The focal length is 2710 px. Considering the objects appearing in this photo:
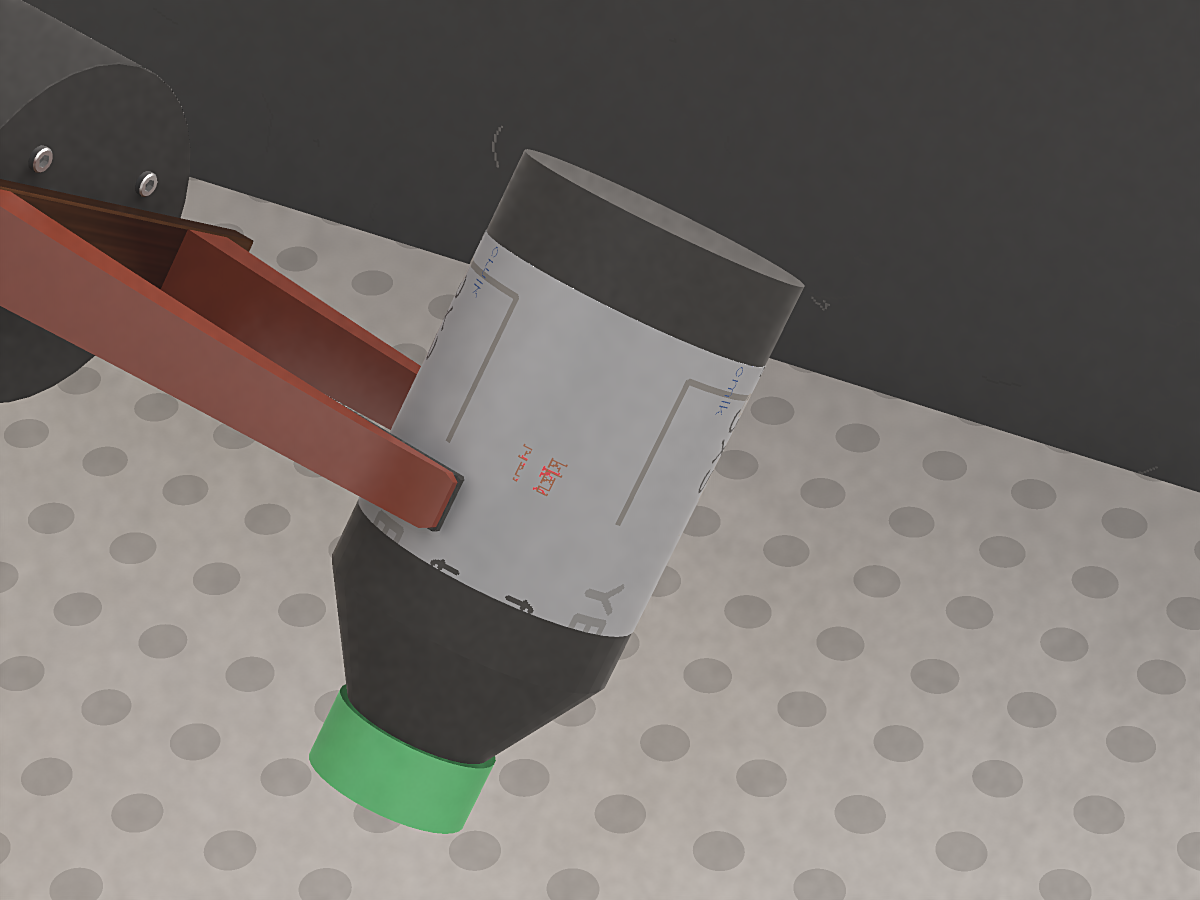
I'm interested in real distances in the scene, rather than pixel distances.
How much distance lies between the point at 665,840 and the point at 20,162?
24.3cm

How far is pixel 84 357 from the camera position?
1.750 feet

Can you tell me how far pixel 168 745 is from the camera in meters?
0.661

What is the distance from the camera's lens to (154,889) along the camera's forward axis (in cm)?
62.7

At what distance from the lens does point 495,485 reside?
0.440m

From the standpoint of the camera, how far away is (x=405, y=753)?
0.459 meters

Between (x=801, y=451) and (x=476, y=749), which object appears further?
(x=801, y=451)

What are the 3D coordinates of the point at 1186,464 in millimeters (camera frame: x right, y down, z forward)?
(159, 4, 735)

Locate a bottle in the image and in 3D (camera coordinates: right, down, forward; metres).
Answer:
[559, 487], at (-0.007, 0.006, 0.439)

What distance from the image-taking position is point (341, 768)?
462 millimetres

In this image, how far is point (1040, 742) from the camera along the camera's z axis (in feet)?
2.190

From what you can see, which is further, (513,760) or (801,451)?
(801,451)

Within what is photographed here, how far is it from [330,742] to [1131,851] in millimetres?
250

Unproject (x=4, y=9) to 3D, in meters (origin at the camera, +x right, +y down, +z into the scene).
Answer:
(-0.111, -0.082, 0.504)

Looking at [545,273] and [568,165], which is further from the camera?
[568,165]

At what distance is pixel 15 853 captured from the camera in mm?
634

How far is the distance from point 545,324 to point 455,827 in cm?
9.3

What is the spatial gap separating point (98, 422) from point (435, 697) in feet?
1.062
